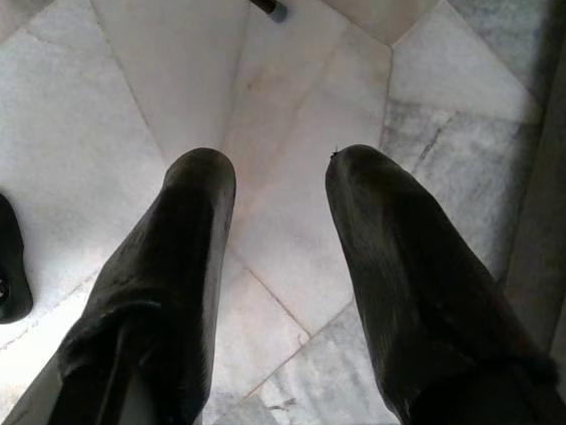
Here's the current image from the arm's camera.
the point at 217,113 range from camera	0.61 m
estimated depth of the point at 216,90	0.60 m
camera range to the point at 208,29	0.60 m
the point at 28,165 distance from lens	0.57 m
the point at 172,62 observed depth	0.59 m
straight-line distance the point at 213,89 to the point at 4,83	0.30 m
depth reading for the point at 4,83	0.56 m
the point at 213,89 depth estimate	0.60 m
